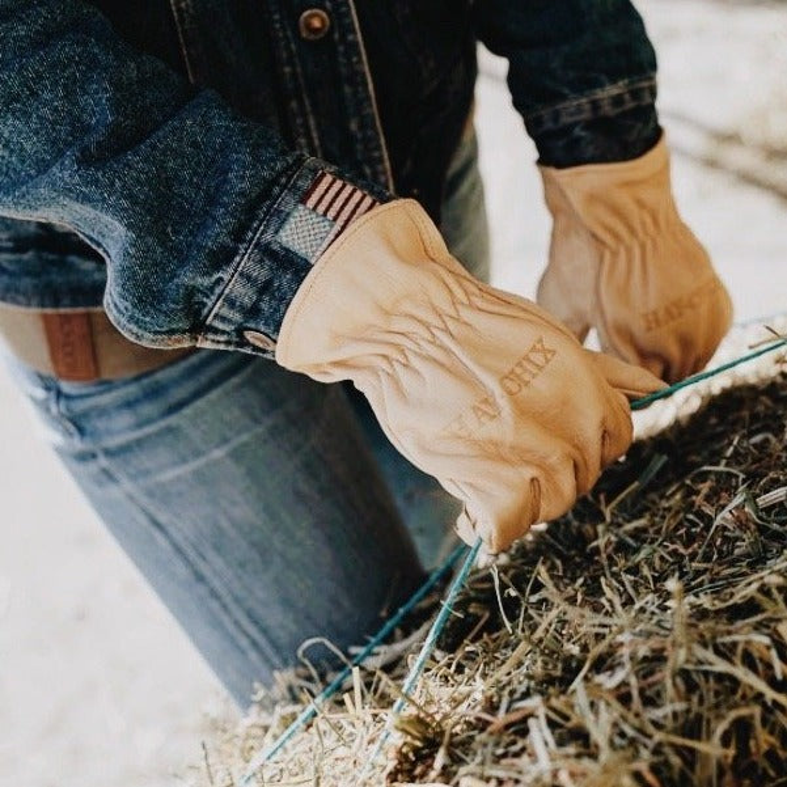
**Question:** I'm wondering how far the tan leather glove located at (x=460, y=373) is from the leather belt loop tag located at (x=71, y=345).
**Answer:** 0.266 m

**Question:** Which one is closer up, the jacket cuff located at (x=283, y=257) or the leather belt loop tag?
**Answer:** the jacket cuff

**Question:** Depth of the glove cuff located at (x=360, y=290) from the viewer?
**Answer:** 0.764 m

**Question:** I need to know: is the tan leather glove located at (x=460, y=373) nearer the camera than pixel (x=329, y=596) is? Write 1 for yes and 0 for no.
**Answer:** 1

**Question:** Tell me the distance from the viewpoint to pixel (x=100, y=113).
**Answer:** 0.748 m

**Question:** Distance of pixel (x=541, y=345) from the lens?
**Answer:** 0.789 m

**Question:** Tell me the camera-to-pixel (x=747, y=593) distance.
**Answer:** 0.702 m

